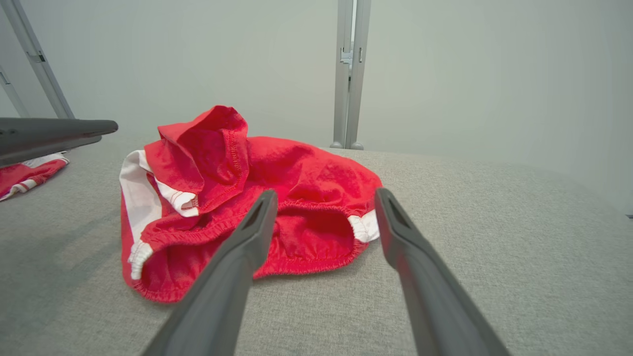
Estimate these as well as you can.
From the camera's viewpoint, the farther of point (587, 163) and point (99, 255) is point (587, 163).
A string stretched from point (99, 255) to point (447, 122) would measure 762 mm.
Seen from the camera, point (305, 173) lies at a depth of 248 mm.
